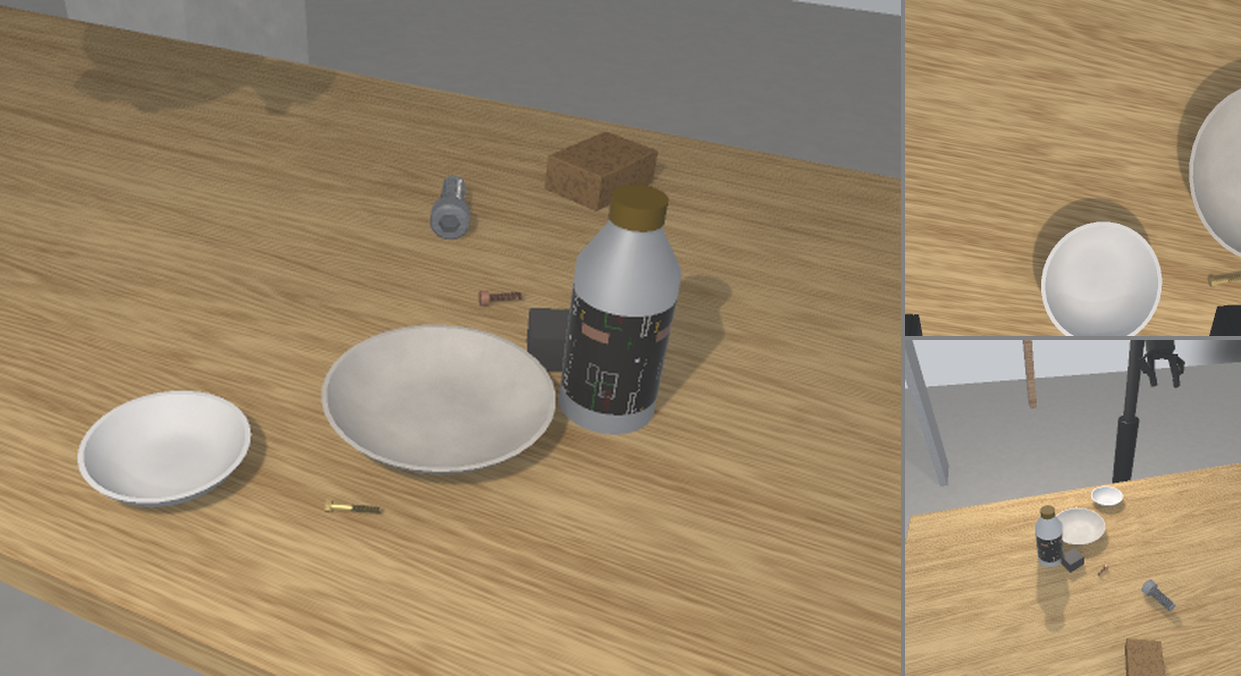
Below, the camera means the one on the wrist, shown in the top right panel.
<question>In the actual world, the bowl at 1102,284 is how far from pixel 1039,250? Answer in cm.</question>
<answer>It comes to 5.4 centimeters.</answer>
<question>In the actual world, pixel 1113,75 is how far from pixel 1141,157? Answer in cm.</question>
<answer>It comes to 6.5 centimeters.</answer>
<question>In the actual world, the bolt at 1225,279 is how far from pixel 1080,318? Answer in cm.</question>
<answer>It comes to 11.9 centimeters.</answer>
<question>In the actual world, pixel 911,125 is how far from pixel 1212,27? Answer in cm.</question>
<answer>It comes to 24.1 centimeters.</answer>
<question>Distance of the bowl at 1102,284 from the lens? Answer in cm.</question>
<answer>The depth is 45.7 centimeters.</answer>
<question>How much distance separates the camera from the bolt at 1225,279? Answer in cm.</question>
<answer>I'd say 48.2 centimeters.</answer>
